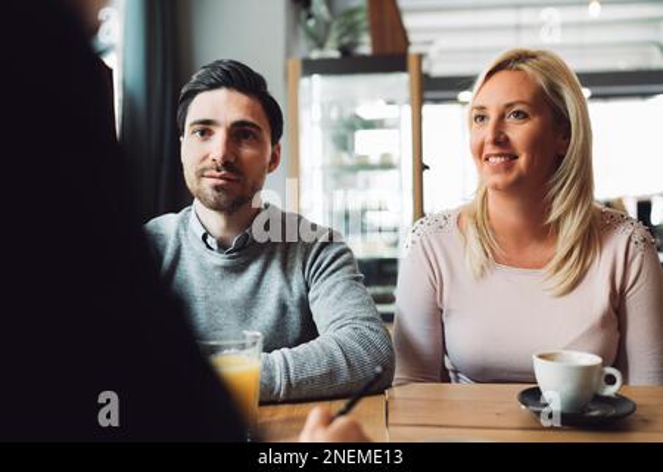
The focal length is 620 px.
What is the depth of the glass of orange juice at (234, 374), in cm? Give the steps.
Opposite edges: (203, 340), (255, 439)
Physical size ≈ 13.1 cm
Size in the image = √((255 - 203)² + (439 - 340)²) = 112 px
Depth = focal length · physical size / size in the image = 620 · 13.1 / 112 = 72.5 cm
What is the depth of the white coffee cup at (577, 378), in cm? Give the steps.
Opposite edges: (535, 379), (622, 379)
Physical size ≈ 10.6 cm
Size in the image = 622 - 535 = 87 px
Depth = focal length · physical size / size in the image = 620 · 10.6 / 87 = 75.5 cm
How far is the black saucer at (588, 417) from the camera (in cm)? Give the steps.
Opposite edges: (517, 399), (636, 410)
Physical size ≈ 14.7 cm
Size in the image = √((636 - 517)² + (410 - 399)²) = 120 px
Depth = focal length · physical size / size in the image = 620 · 14.7 / 120 = 76.0 cm
